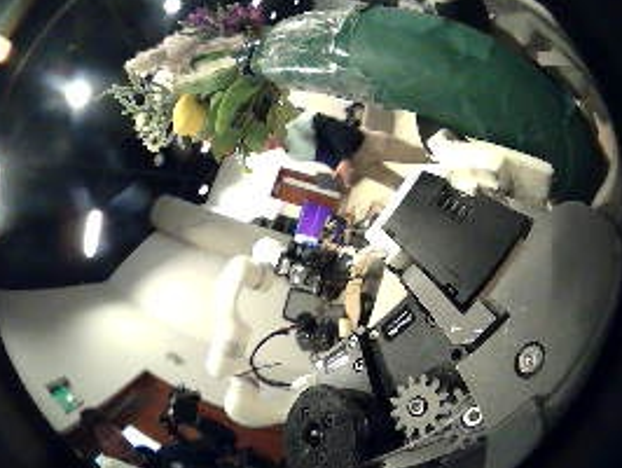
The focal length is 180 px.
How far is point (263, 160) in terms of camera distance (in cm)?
423.4

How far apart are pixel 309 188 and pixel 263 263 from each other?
3990 mm

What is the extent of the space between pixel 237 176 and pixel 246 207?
902mm

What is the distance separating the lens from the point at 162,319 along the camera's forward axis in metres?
1.541

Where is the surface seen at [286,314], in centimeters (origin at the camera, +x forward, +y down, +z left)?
(206.3, 99.4, 29.2)

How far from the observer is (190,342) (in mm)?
1500

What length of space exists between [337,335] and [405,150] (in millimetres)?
1174

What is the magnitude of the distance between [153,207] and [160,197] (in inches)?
7.44

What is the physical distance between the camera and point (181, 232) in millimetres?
2204

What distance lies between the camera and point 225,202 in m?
3.773

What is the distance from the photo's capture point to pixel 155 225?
2107 mm

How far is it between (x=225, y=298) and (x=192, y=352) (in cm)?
185.8

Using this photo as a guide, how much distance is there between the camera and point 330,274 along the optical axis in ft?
1.011

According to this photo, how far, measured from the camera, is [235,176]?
4.011 m

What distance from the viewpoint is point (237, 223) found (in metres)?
2.433

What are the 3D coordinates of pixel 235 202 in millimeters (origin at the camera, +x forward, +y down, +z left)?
(3814, -712, 1748)

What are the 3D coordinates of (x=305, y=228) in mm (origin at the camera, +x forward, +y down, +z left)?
(2237, -72, 73)

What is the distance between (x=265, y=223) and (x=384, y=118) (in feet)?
9.918
